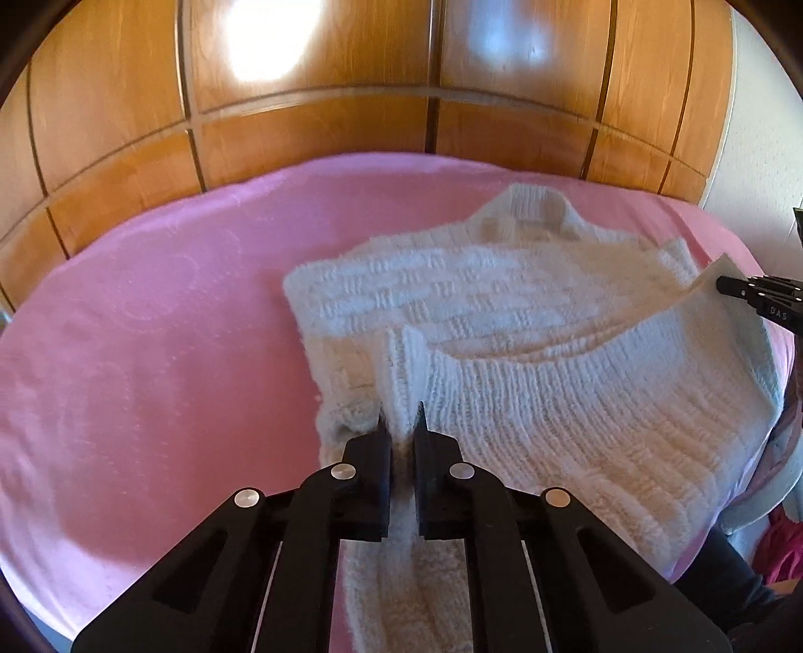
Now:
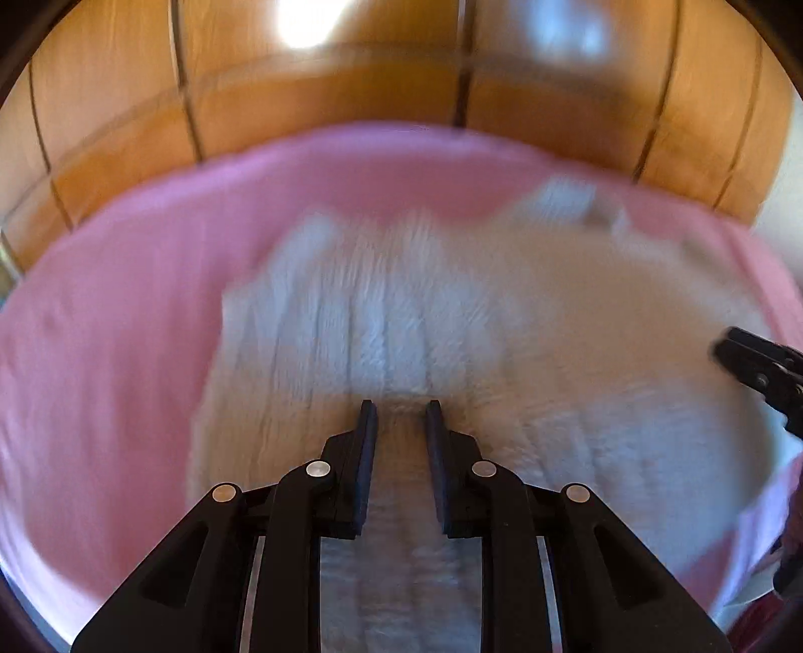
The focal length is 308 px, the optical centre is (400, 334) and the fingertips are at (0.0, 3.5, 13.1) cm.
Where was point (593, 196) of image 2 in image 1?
[546, 194]
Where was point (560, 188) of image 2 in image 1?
[519, 190]
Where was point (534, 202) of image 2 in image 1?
[502, 203]
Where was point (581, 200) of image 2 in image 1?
[537, 198]
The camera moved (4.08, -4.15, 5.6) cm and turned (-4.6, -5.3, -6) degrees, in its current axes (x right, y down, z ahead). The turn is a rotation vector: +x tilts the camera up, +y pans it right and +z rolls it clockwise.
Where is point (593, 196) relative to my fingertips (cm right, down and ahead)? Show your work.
Same point in image 1: (546, 194)
Lens distortion: too large to triangulate
Depth ≈ 20.4 cm
Right of the camera ≈ 16.3 cm
Down from the camera ≈ -11.7 cm
From the fingertips = (right, down, depth) - fingertips = (16.3, -11.7, 20.4) - (0.0, 3.5, 13.1) = (16.3, -15.2, 7.3) cm
Is that point where the fingertips would close? no
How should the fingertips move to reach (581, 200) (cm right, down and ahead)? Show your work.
Same point in image 1: (537, 198)
Lens distortion: too large to triangulate
Depth ≈ 20.2 cm
Right of the camera ≈ 14.7 cm
Down from the camera ≈ -10.9 cm
From the fingertips = (right, down, depth) - fingertips = (14.7, -10.9, 20.2) - (0.0, 3.5, 13.1) = (14.7, -14.4, 7.1) cm
Is that point where the fingertips would close? no
